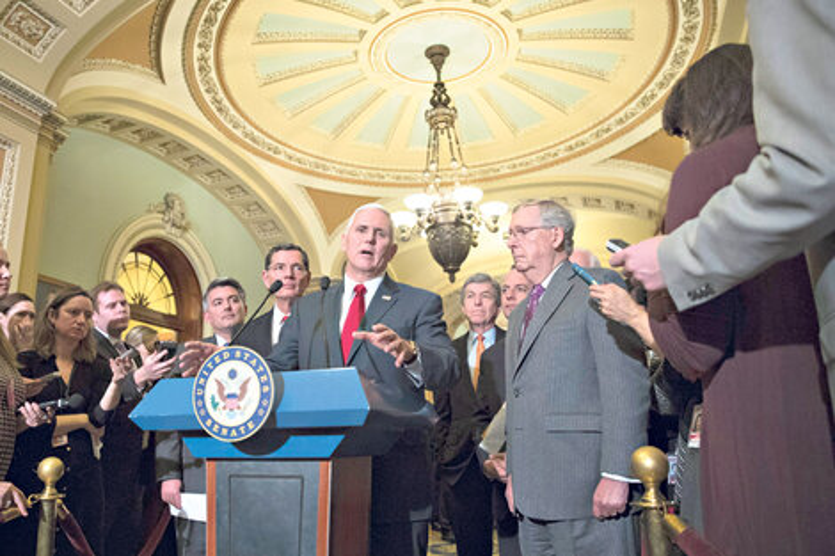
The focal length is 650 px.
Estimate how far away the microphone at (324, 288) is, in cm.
186.3
